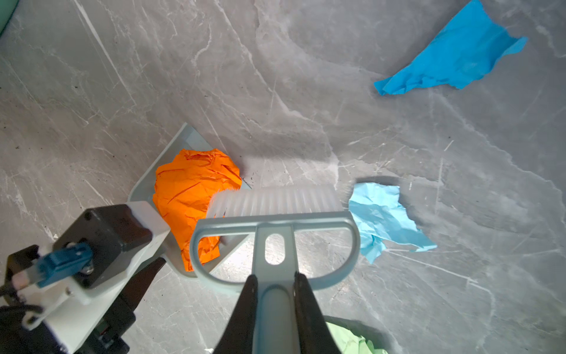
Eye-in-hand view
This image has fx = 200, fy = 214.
estimated depth of the light blue scrap @ (379, 214) (centimeters): 19
estimated depth of the orange scrap @ (189, 189) (centimeters): 20
estimated depth of the bright blue scrap @ (453, 61) (centimeters): 17
estimated depth of the surface at (57, 237) (centimeters): 26
estimated depth of the surface at (233, 99) (centimeters): 21
